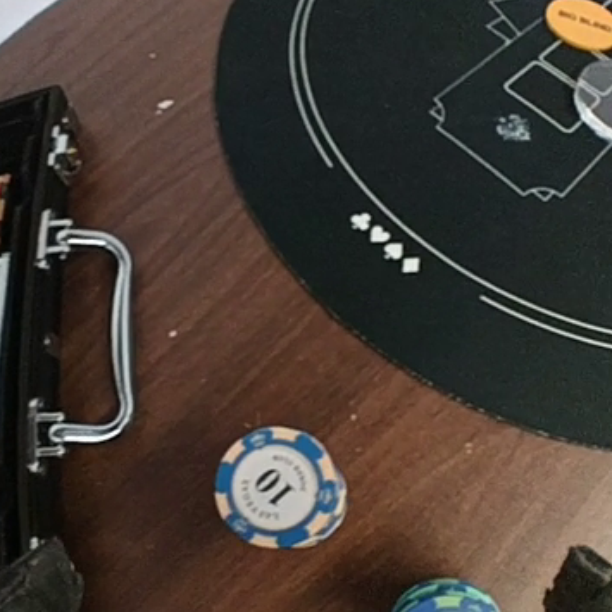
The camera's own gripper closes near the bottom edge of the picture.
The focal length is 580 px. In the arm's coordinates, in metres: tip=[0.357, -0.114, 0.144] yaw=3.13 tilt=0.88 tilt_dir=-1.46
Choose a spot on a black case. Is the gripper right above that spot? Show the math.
Black case: at (6, 142)
Where the gripper would land: (358, 565)
Gap right in the picture ≈ -0.199 m
Gap up in the picture ≈ 0.215 m
Picture right, in the arm's axes = (cos(yaw), sin(yaw)) = (cos(3.13), sin(3.13)) = (-1.000, 0.012)
Picture up, in the arm's axes = (-sin(yaw), cos(yaw)) = (-0.012, -1.000)
Move = gap right × picture right + gap up × picture up = -0.199 × (-1.000, 0.012) + 0.215 × (-0.012, -1.000) = (0.196, -0.217) m
Goal = tip + move = (0.357, -0.114) + (0.196, -0.217) = (0.553, -0.331) m
Length of the move = √(0.196² + (-0.217)²) = 0.292 m
Lined up (within 0.02 m)? 0.292 ≥ 0.02, so no
